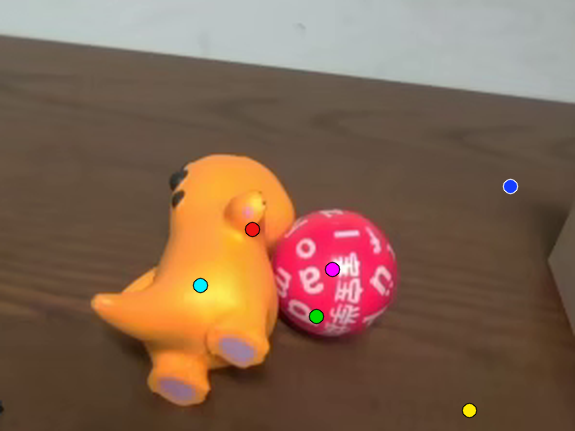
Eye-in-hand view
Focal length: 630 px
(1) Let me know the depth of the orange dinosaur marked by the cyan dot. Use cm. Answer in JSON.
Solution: {"estimate_cm": 26}
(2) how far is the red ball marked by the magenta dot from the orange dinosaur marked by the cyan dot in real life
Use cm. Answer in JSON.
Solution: {"estimate_cm": 7}
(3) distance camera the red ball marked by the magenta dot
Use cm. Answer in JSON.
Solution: {"estimate_cm": 29}
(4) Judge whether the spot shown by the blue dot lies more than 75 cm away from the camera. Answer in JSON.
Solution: {"estimate": false}
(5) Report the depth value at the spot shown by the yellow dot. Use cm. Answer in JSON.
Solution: {"estimate_cm": 30}
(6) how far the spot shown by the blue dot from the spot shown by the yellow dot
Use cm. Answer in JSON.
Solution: {"estimate_cm": 22}
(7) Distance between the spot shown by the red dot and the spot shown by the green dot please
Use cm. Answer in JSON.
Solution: {"estimate_cm": 5}
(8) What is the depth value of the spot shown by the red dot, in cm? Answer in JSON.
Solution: {"estimate_cm": 29}
